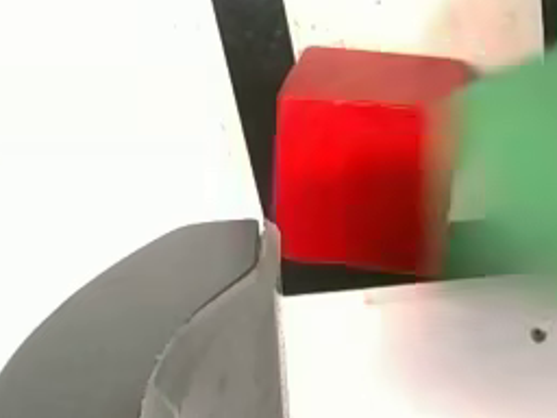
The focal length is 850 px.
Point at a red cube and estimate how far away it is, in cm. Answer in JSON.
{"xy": [360, 179], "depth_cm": 18.9}
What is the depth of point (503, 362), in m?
0.255
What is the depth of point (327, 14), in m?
0.211
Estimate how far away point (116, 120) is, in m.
0.237
